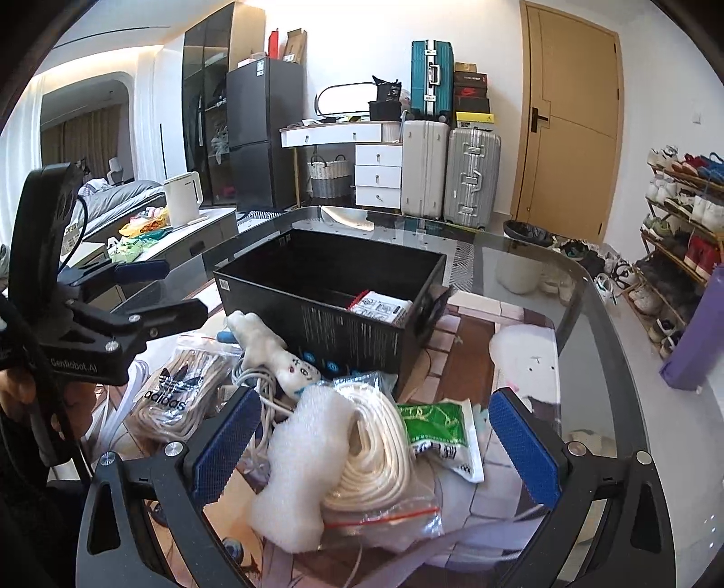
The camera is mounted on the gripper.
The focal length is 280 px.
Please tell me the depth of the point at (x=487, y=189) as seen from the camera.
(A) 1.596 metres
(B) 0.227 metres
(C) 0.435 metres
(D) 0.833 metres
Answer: A
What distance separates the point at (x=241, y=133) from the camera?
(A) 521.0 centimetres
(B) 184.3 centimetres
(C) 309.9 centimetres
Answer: B
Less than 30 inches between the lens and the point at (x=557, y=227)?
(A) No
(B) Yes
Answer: A
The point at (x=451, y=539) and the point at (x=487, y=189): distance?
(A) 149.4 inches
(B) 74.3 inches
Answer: B
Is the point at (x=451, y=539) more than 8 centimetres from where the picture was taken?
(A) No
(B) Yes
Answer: B
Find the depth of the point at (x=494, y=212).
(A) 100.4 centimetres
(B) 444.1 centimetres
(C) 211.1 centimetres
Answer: C
